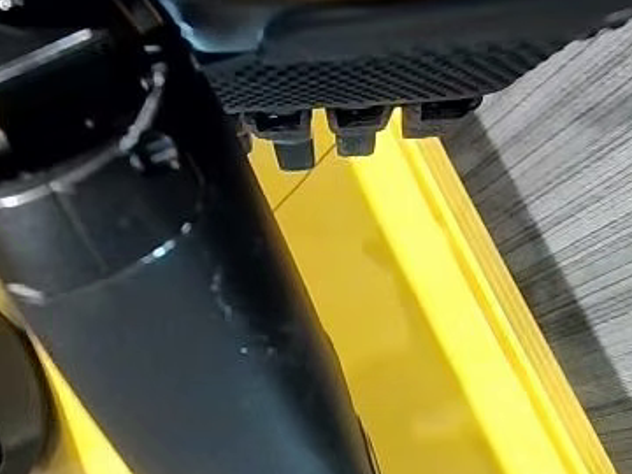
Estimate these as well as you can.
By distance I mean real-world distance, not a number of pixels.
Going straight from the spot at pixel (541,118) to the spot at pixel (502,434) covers 16.0 inches.
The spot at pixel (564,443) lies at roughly 20.9 inches from the camera.
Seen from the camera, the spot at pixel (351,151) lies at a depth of 7.4 inches.
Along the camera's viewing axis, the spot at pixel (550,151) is 28.0 inches out.
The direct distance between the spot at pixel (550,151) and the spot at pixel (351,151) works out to 23.8 inches.
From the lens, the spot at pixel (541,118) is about 28.1 inches away.
